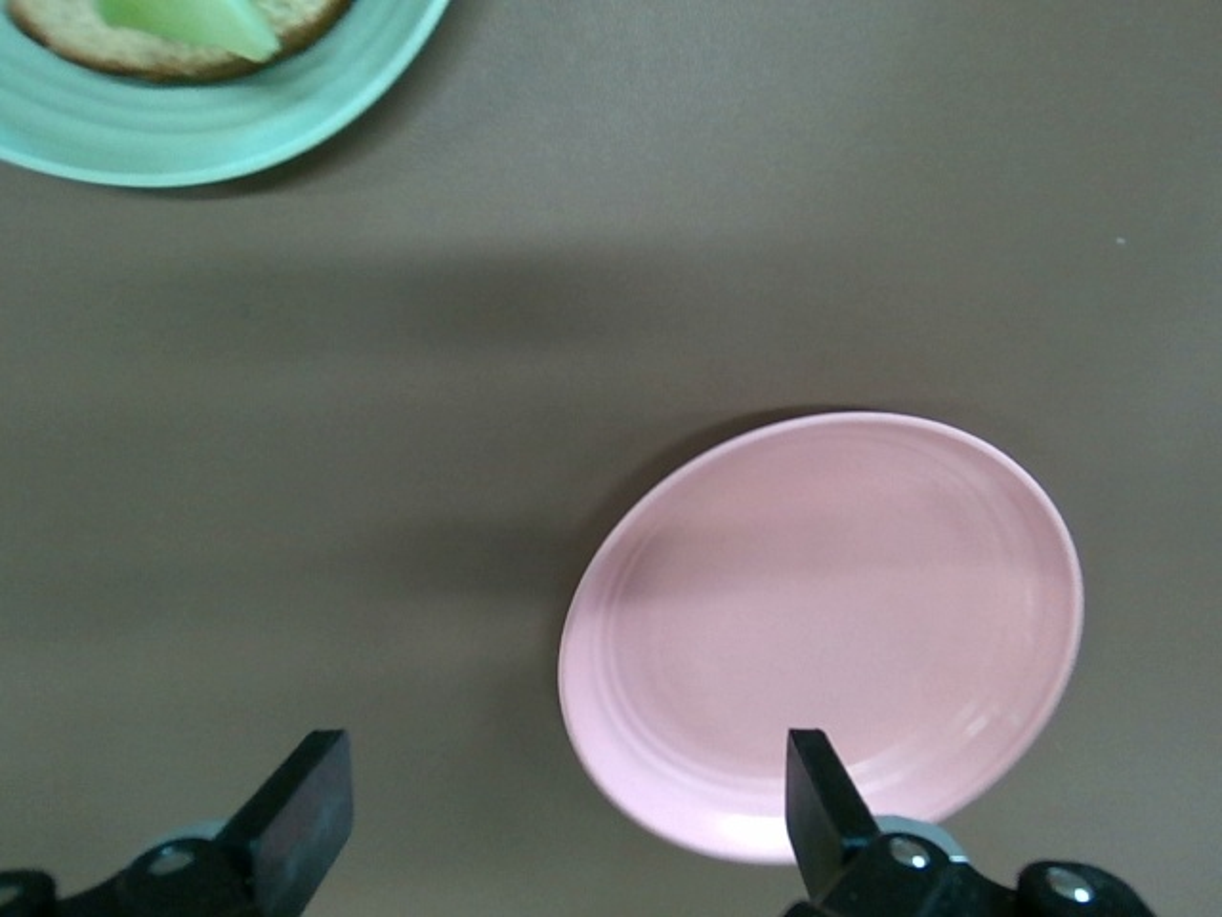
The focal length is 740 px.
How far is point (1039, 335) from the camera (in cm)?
26.0
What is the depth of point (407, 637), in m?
0.284
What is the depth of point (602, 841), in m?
0.330
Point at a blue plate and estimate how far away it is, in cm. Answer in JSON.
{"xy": [73, 123], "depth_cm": 20.3}
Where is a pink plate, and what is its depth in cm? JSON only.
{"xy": [863, 577], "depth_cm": 28.7}
